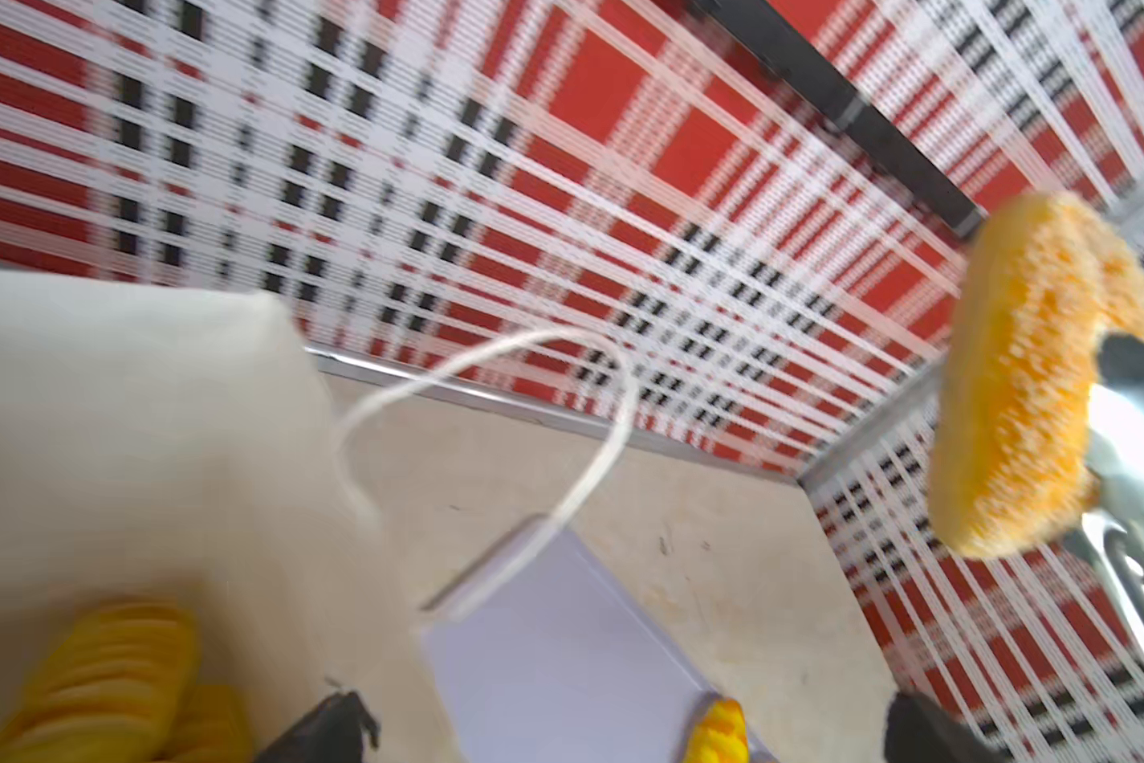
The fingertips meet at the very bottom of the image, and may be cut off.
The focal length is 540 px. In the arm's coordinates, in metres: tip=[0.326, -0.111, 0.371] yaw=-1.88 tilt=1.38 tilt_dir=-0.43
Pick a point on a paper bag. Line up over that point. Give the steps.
Paper bag: at (91, 439)
Spot straight below the gripper: below the image
Error right in the image ≈ -0.164 m
Error up in the image ≈ 0.139 m
Image right, in the arm's axes = (cos(yaw), sin(yaw)) = (cos(-1.88), sin(-1.88)) = (-0.304, -0.953)
Image up, in the arm's axes = (-sin(yaw), cos(yaw)) = (0.953, -0.304)
Move = error right · image right + error up · image up = -0.164 · (-0.304, -0.953) + 0.139 · (0.953, -0.304) = (0.182, 0.114) m
New position = tip + move = (0.326, -0.111) + (0.182, 0.114) = (0.508, 0.003) m
Distance to move = √(0.182² + 0.114²) = 0.215 m
Lined up to begin with (within 0.02 m)? 0.215 ≥ 0.02, so no
